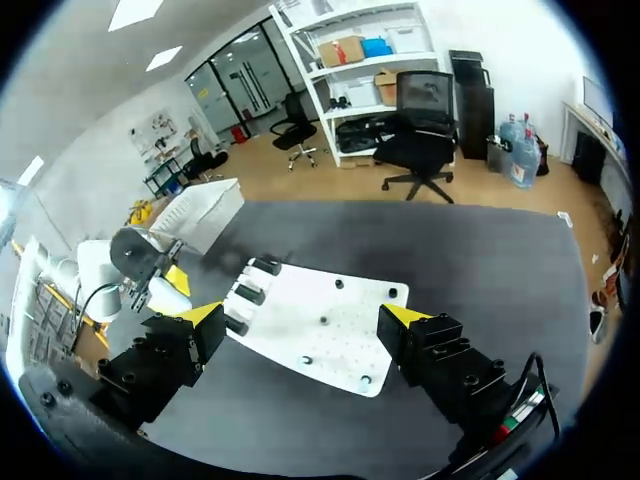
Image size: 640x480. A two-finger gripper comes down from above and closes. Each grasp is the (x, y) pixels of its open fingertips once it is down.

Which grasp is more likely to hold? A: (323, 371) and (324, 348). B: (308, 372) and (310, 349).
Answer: B

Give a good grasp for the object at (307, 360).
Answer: [[306, 349], [306, 372]]

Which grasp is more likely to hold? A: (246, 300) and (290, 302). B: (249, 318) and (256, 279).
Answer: B

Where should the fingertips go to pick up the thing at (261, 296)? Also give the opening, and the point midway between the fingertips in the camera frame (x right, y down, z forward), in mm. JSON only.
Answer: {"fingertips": [[248, 309], [256, 285]], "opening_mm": 48, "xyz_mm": [-95, 110, 341]}

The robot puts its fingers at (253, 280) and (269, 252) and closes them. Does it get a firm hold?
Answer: Yes

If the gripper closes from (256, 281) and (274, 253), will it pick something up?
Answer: Yes

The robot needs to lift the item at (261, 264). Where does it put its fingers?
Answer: [[262, 277], [274, 258]]

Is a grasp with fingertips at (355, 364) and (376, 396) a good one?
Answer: Yes

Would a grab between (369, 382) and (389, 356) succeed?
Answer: No

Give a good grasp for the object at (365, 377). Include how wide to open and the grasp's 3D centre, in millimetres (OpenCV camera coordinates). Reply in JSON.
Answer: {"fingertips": [[357, 389], [375, 369]], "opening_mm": 32, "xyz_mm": [69, 173, 199]}

